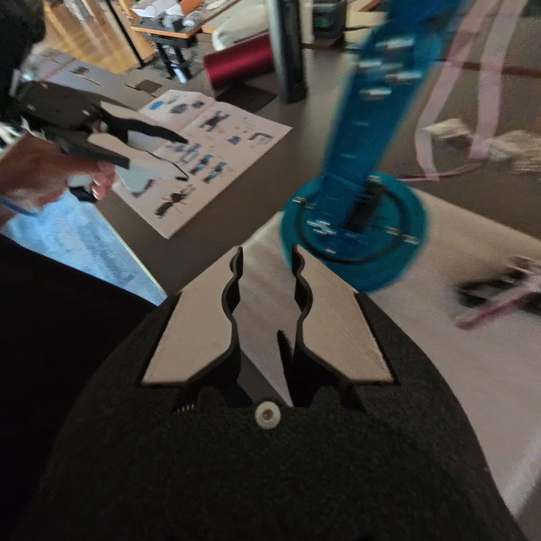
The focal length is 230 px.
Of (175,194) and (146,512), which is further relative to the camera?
(175,194)

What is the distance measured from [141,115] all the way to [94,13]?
7.694 metres

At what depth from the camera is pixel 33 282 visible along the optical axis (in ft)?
0.670

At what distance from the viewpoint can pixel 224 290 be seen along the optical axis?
9.5cm

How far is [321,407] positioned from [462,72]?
558mm

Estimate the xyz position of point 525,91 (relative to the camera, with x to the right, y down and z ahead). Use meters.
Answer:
(0.358, -0.251, 0.319)

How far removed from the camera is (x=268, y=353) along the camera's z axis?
0.753 feet

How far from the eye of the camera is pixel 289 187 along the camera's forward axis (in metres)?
0.334

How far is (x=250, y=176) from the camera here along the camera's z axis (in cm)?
36.4

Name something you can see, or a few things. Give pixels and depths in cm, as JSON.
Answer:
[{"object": "booklet", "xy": [222, 137], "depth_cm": 42.7}]

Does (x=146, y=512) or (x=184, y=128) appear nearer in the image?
(x=146, y=512)

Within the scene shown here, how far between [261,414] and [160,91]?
188.9 cm

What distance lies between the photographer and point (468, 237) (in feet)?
0.789

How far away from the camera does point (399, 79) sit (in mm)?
79

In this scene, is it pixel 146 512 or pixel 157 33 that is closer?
pixel 146 512

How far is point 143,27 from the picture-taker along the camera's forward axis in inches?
94.23

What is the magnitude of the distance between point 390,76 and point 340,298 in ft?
0.267

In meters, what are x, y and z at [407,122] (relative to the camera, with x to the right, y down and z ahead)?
(0.206, -0.222, 0.342)
